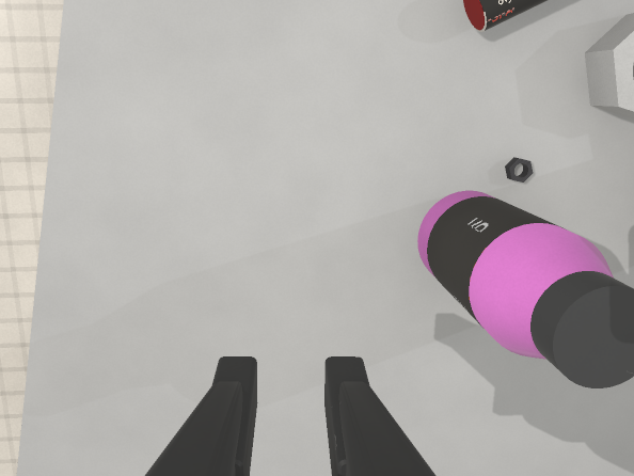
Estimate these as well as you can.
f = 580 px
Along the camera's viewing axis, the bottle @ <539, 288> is 17.0 centimetres out.
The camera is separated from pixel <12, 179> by 23.5 centimetres.
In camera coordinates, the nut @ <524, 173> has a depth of 25.4 centimetres.
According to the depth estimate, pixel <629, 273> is 27.5 centimetres from the camera.
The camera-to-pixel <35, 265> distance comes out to 24.5 centimetres.
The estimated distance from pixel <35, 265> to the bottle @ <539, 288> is 20.1 centimetres.
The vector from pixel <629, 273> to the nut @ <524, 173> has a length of 7.5 centimetres.
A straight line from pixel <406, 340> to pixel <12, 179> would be 18.7 centimetres long.
